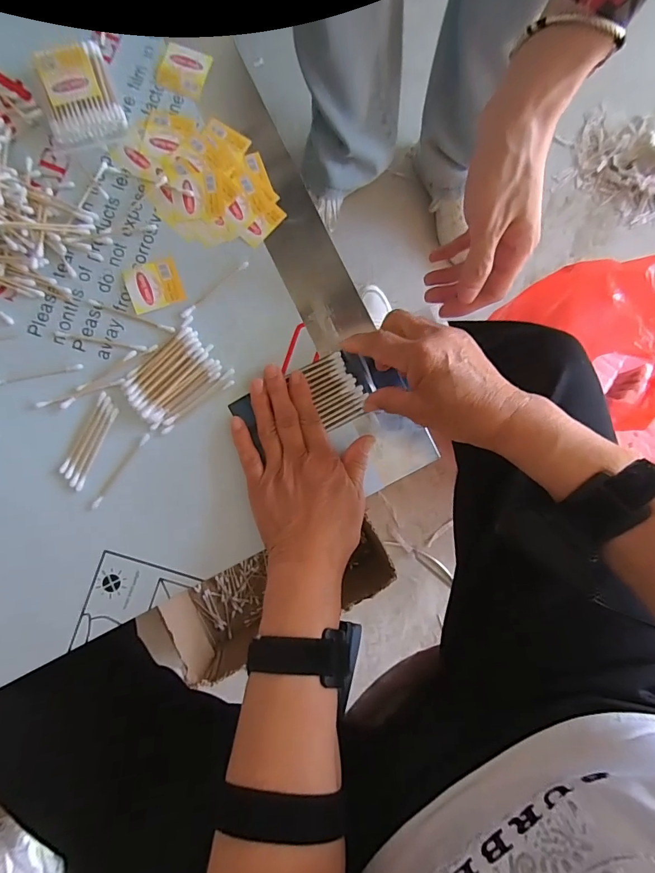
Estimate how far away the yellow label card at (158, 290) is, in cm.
35.9
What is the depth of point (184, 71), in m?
0.37
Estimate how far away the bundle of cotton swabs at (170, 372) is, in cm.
35.0
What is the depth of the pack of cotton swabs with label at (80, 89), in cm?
35.0
